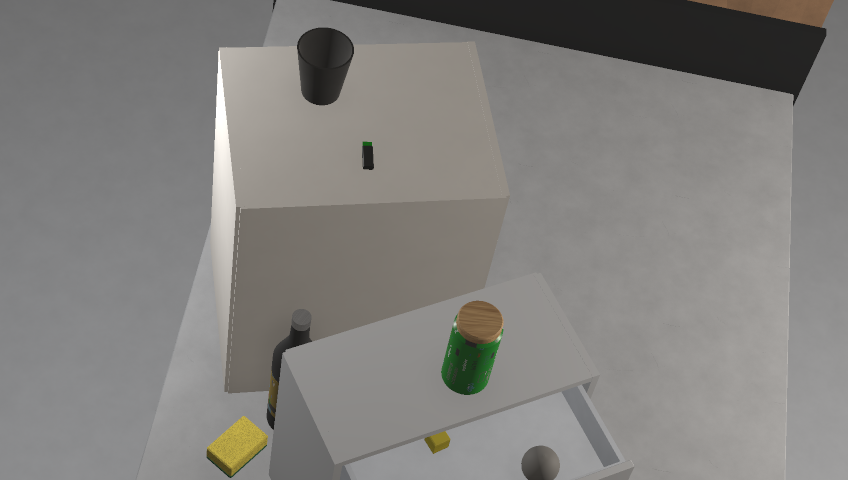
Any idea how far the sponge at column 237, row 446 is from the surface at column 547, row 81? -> 1.05 m
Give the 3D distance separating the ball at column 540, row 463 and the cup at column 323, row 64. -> 0.69 m
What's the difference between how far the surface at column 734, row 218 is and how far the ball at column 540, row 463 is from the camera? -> 0.76 m
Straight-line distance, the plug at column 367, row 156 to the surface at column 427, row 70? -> 0.21 m
